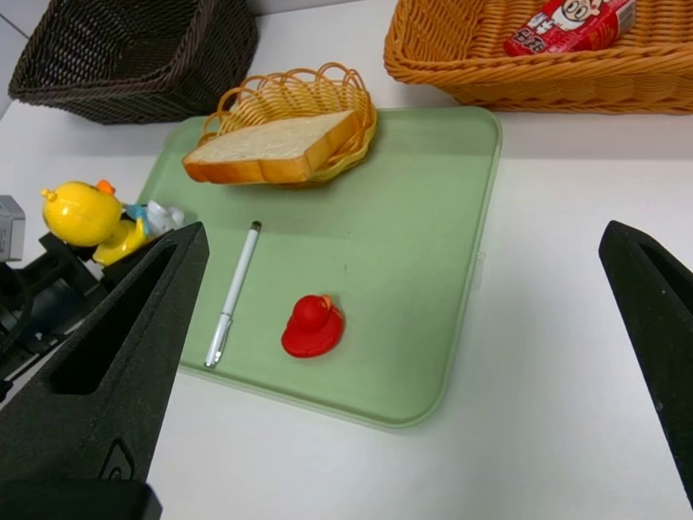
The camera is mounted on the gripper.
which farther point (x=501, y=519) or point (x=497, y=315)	Point (x=497, y=315).
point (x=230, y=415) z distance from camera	41.0 centimetres.
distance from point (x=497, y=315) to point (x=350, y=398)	12.2 centimetres.
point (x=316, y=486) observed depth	35.6 centimetres.
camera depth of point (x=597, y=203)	35.9 centimetres.
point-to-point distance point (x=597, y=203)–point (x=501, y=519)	22.1 centimetres.
